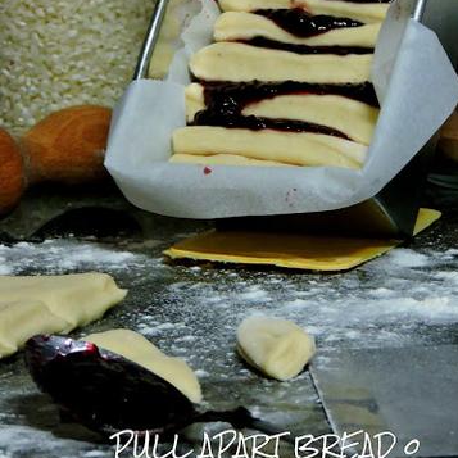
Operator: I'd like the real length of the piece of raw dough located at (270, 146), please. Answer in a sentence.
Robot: At its longest, the piece of raw dough located at (270, 146) measures roughly 10 centimeters.
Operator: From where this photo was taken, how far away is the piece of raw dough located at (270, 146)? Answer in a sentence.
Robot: The z-distance from the camera to the piece of raw dough located at (270, 146) is 94 centimeters.
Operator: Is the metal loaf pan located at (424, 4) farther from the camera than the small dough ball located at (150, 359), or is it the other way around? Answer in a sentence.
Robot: Depth comparison of the metal loaf pan located at (424, 4) and the small dough ball located at (150, 359): the farther is the metal loaf pan.
